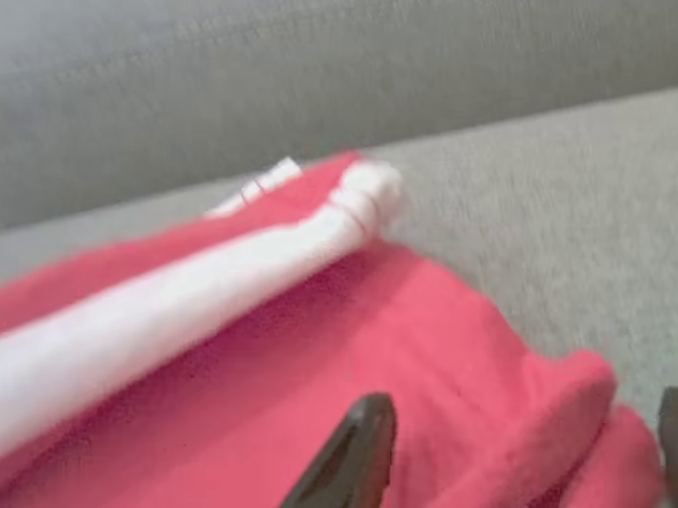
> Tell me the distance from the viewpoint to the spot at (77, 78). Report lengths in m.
0.388m
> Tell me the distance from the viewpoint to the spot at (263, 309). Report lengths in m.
0.145m
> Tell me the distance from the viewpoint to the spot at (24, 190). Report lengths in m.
0.423m
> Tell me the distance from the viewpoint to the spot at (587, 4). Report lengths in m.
0.319m
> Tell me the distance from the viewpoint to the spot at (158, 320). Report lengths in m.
0.130m
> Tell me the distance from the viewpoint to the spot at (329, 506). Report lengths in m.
0.081m
